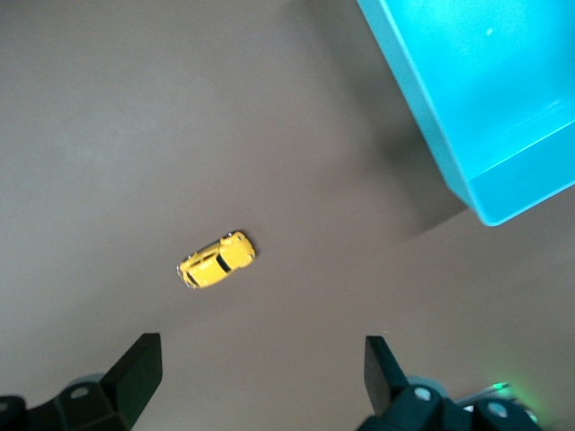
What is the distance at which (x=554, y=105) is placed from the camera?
1.400 ft

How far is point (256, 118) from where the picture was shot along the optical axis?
0.425 meters

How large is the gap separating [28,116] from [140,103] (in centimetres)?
13.9

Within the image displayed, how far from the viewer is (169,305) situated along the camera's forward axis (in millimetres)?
520

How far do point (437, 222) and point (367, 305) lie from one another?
0.160m

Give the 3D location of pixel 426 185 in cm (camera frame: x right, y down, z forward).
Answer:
(18.1, -4.2, 46.0)

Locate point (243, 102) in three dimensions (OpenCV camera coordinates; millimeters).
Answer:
(-55, -138, 418)

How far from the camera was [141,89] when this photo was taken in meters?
0.410

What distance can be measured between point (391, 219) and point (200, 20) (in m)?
0.340

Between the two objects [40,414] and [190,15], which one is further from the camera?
[190,15]

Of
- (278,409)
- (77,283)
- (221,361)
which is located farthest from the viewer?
(278,409)

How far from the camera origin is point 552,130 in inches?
17.22

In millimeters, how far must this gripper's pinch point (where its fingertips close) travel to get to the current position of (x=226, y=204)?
319

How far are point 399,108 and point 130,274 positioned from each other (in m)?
0.430

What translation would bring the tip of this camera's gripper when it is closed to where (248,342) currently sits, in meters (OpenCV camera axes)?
(-0.054, 0.138, 0.382)

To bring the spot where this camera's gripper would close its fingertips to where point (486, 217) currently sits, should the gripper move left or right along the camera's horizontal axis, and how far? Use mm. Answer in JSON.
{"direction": "right", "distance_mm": 224}

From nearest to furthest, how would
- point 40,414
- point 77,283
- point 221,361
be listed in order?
point 40,414 → point 77,283 → point 221,361

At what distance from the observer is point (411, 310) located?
1.740ft

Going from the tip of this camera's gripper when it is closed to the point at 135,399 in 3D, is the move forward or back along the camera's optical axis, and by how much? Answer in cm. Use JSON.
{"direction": "back", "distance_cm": 4.0}

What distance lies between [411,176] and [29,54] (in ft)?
1.576

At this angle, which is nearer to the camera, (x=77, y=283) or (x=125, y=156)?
(x=125, y=156)

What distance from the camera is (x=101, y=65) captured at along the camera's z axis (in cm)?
40.0

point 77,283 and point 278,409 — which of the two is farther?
point 278,409

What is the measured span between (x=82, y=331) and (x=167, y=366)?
0.142m

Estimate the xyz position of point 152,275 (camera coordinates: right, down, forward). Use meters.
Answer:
(-0.199, 0.084, 0.501)

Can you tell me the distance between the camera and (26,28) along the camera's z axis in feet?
1.265

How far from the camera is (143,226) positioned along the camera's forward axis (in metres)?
0.474
